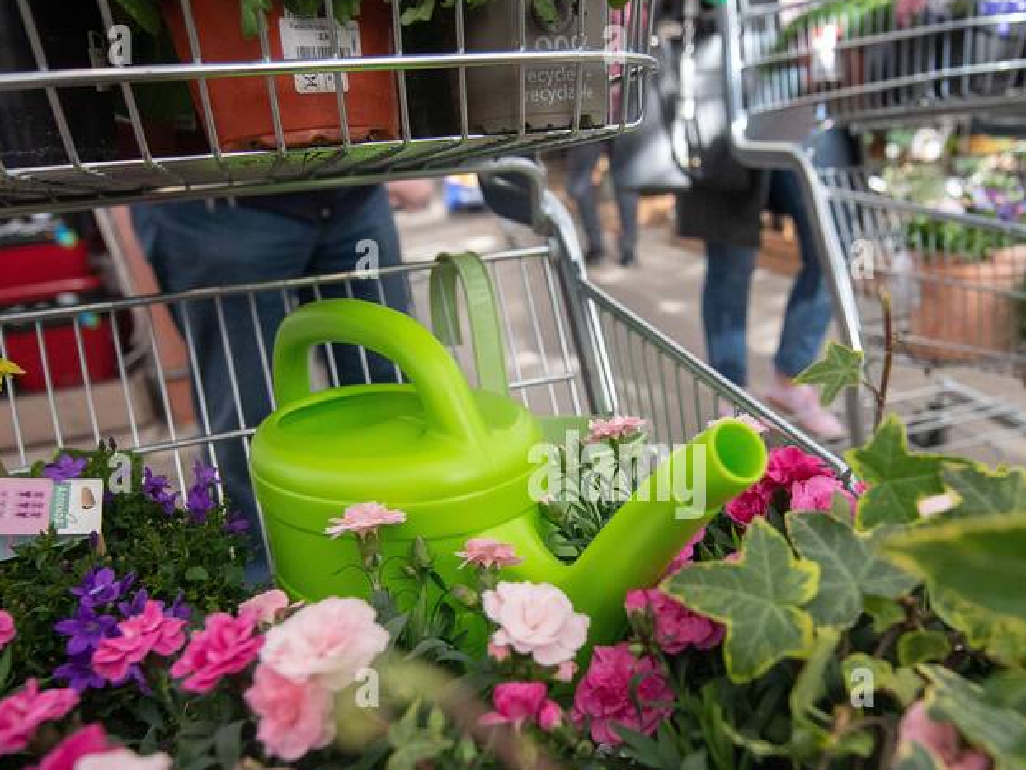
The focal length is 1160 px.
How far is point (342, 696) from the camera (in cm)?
57.5
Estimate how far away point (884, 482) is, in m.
0.604
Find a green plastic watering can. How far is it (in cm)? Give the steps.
Position in the image: (457, 460)
Edge pixels: (272, 413), (705, 520)
Apparent span = √((705 − 272)² + (520 − 413)²) = 446 px
Physical span ≈ 29.1 cm
Depth = focal length × physical span ÷ apparent span = 1160 × 29.1 ÷ 446 = 75.7 cm
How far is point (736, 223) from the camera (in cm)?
184.2
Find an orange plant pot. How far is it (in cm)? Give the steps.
Position in the image: (292, 91)
Edge pixels: (164, 15), (400, 112)
Apparent span = √((400 − 164)² + (112 − 15)²) = 255 px
Physical span ≈ 14.8 cm
Depth = focal length × physical span ÷ apparent span = 1160 × 14.8 ÷ 255 = 67.3 cm
